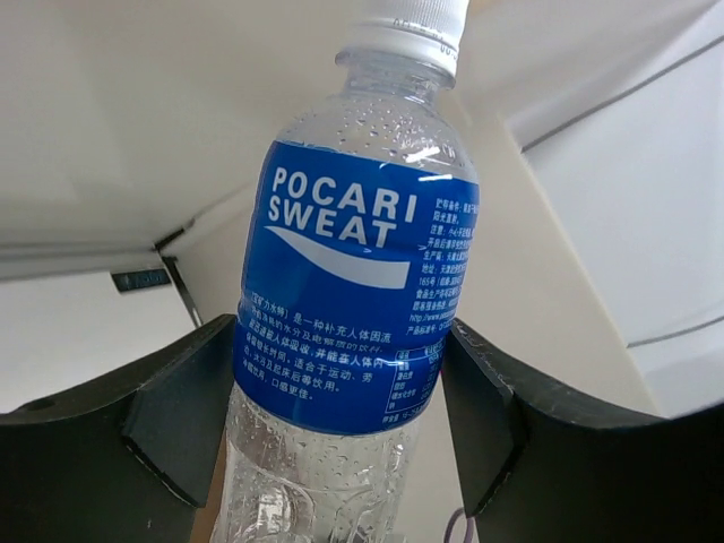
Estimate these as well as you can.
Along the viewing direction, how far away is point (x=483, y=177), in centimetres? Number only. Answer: 63.8
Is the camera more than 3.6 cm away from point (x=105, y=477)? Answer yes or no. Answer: yes
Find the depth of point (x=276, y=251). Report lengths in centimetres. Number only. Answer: 10.6
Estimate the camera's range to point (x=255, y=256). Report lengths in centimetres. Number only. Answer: 11.2
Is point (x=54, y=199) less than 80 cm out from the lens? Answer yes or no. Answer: yes
